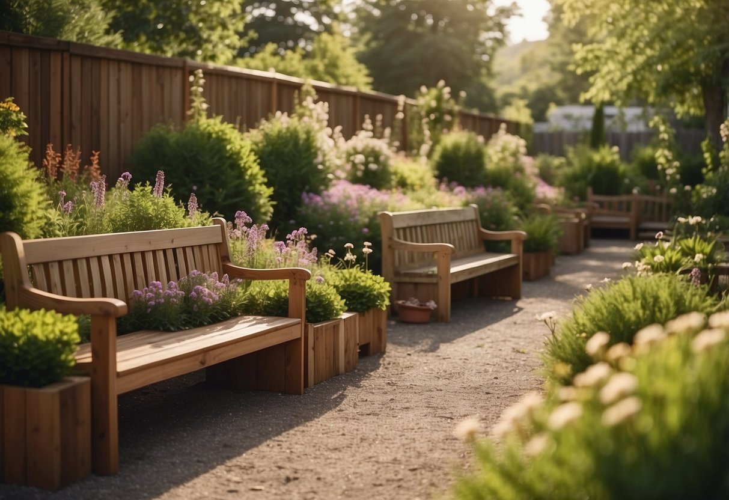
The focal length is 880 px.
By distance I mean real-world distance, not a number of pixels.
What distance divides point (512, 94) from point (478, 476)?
6890cm

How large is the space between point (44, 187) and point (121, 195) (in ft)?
1.85

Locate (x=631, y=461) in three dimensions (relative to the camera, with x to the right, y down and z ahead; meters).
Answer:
(0.71, 0.56, 2.34)

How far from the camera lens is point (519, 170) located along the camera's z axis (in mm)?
17078

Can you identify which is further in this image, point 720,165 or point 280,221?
point 720,165

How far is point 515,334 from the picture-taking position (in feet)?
26.9

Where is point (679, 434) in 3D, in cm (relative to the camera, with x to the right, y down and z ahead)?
(85, 50, 239)

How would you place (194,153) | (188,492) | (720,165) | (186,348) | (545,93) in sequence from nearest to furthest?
(188,492), (186,348), (194,153), (720,165), (545,93)

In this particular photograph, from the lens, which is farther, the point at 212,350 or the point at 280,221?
the point at 280,221

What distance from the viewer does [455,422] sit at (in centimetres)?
514

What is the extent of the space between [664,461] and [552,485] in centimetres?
42

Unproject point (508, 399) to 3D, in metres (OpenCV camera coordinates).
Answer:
(0.93, 0.97, 5.71)

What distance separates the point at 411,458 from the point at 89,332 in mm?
1937

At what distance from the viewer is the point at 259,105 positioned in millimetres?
12172

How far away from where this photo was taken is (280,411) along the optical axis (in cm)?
541

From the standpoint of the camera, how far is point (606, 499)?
245 centimetres

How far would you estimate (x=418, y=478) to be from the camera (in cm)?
416

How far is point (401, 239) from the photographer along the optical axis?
30.0 feet

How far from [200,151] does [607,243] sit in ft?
38.2

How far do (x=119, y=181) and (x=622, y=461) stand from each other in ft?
17.1

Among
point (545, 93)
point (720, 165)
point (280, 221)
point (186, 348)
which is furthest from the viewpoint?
point (545, 93)

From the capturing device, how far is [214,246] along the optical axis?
623 centimetres

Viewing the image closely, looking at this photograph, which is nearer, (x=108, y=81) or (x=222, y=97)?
(x=108, y=81)
